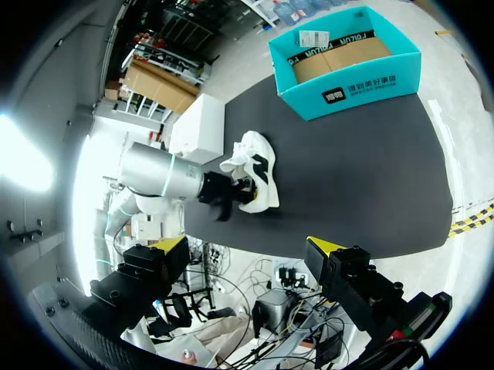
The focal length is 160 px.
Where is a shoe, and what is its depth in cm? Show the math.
Pixel: (252, 159)
Edge pixels: (238, 142), (270, 207)
Apparent size = √((270 - 238)² + (207 - 142)²) = 72 px
True size ≈ 22.8 cm
Depth = focal length × true size / apparent size = 160 × 22.8 / 72 = 50.7 cm
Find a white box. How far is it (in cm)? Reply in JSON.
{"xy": [197, 134], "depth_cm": 64.6}
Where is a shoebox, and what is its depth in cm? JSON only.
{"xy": [347, 58], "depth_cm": 35.3}
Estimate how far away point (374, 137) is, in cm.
31.6
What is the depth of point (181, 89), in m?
3.078
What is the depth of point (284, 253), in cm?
45.9
